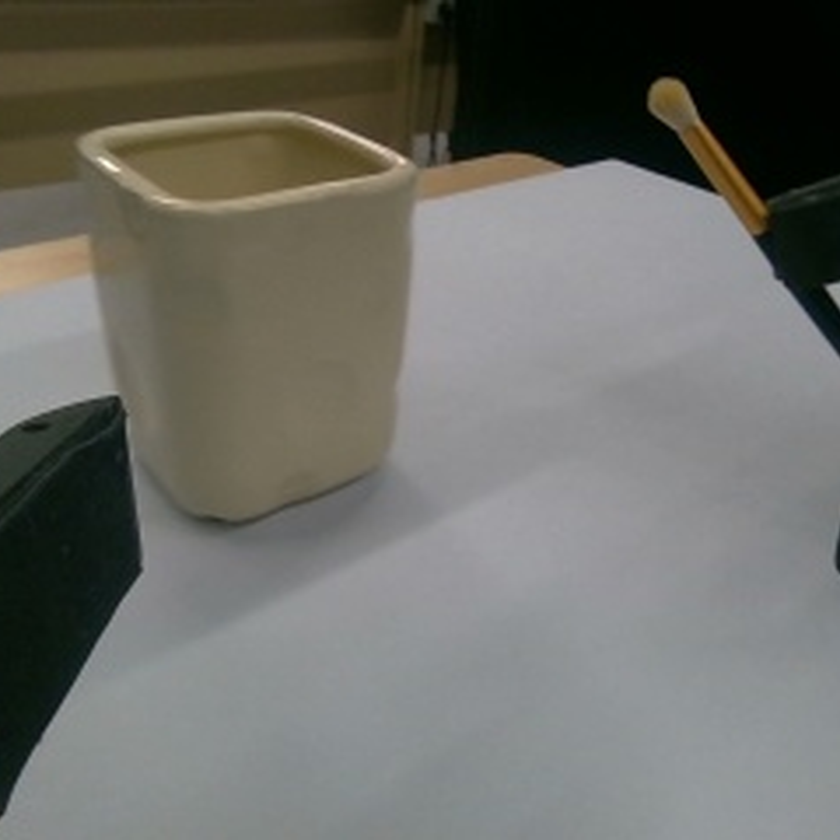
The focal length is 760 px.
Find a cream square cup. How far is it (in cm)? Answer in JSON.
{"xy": [253, 204], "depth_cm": 18.6}
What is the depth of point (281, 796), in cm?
17.8
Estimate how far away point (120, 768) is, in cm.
18.1
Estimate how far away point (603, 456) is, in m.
0.297
